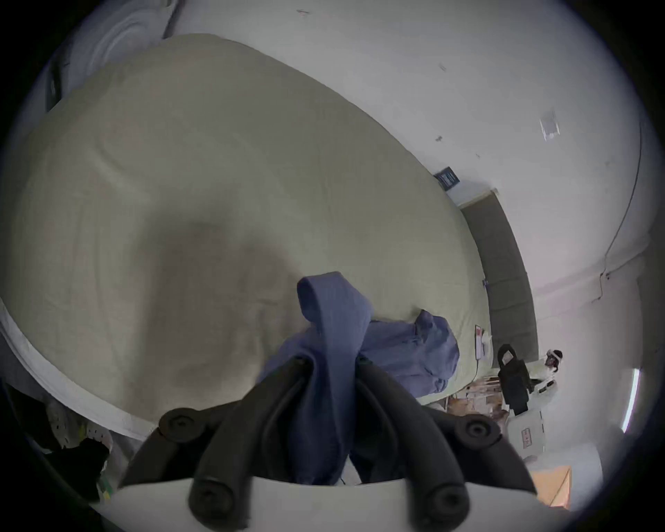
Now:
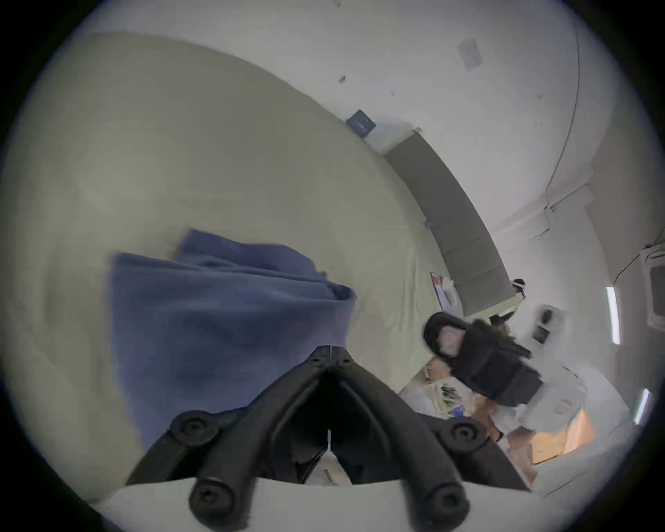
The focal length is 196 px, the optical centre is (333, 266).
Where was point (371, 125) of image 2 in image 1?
[455, 181]
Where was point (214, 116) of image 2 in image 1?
[362, 199]
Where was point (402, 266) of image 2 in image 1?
[455, 317]
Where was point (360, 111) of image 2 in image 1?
[448, 168]
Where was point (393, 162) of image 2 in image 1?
[467, 216]
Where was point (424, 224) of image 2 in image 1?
[482, 281]
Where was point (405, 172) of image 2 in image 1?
[477, 230]
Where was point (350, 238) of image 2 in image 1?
[427, 295]
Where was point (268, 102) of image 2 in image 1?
[387, 175]
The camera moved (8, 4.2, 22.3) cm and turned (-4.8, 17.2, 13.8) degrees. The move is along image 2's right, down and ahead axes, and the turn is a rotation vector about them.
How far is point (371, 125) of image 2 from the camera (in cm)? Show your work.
Same point in image 1: (455, 181)
Lens distortion: too large to triangulate
Depth: about 102.9 cm
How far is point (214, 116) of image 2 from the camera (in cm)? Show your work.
Same point in image 1: (362, 199)
Lens distortion: too large to triangulate
Depth: about 21.3 cm
